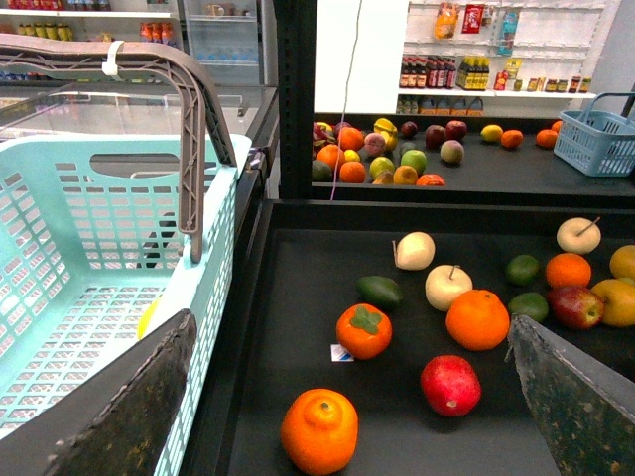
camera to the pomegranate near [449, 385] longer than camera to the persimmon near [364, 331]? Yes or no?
no
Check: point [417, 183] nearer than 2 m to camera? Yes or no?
yes
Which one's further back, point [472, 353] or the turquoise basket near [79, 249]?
point [472, 353]
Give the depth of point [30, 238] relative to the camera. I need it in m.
0.449 m
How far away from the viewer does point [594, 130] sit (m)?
1.254 m
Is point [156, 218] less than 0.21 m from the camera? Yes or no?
no
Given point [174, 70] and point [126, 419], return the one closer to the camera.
point [126, 419]
